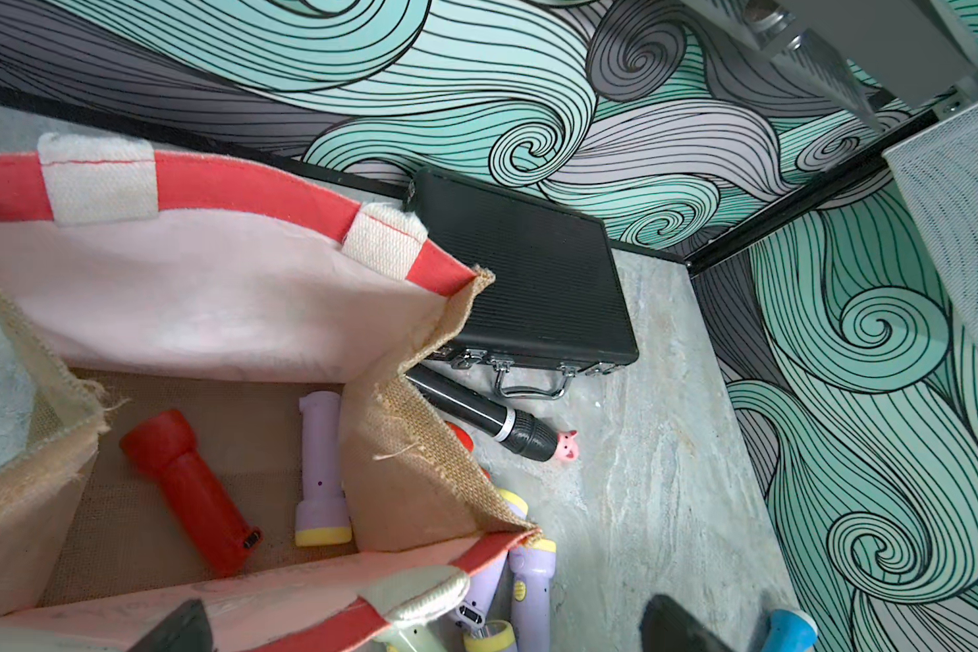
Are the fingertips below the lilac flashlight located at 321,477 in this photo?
yes
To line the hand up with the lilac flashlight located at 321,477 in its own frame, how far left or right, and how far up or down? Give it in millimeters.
85 millimeters to the left, then 158 millimeters down
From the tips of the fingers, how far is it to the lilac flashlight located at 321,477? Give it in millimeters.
287 millimeters
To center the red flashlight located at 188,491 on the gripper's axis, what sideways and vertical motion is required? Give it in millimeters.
172 millimeters to the left, then 137 millimeters down
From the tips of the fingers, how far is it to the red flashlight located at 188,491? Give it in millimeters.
287 millimeters
